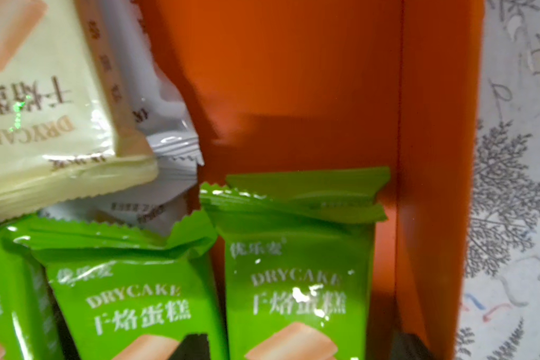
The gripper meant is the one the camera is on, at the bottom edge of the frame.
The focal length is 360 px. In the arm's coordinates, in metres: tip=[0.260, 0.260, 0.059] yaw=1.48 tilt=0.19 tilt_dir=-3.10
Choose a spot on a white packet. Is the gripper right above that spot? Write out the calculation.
White packet: pixel (147, 206)
Spot straight below the gripper: (303, 313)
Gap right in the picture ≈ -0.049 m
Gap up in the picture ≈ 0.028 m
Picture right, in the arm's axes = (cos(yaw), sin(yaw)) = (cos(1.48), sin(1.48)) = (0.091, 0.996)
Picture up, in the arm's axes = (-sin(yaw), cos(yaw)) = (-0.996, 0.091)
Move = gap right × picture right + gap up × picture up = -0.049 × (0.091, 0.996) + 0.028 × (-0.996, 0.091) = (-0.032, -0.046) m
Target = tip + move = (0.260, 0.260) + (-0.032, -0.046) = (0.228, 0.214) m
Distance to move = √((-0.032)² + (-0.046)²) = 0.056 m
Lined up (within 0.02 m)? 0.056 ≥ 0.02, so no
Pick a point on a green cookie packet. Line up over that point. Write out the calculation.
Green cookie packet: pixel (295, 221)
Spot straight below the gripper: (303, 313)
Gap right in the picture ≈ -0.002 m
Gap up in the picture ≈ 0.027 m
Picture right, in the arm's axes = (cos(yaw), sin(yaw)) = (cos(1.48), sin(1.48)) = (0.091, 0.996)
Picture up, in the arm's axes = (-sin(yaw), cos(yaw)) = (-0.996, 0.091)
Move = gap right × picture right + gap up × picture up = -0.002 × (0.091, 0.996) + 0.027 × (-0.996, 0.091) = (-0.027, 0.000) m
Target = tip + move = (0.260, 0.260) + (-0.027, 0.000) = (0.233, 0.260) m
Distance to move = √((-0.027)² + 0.000²) = 0.027 m
Lined up to begin with (within 0.02 m)? 0.027 ≥ 0.02, so no
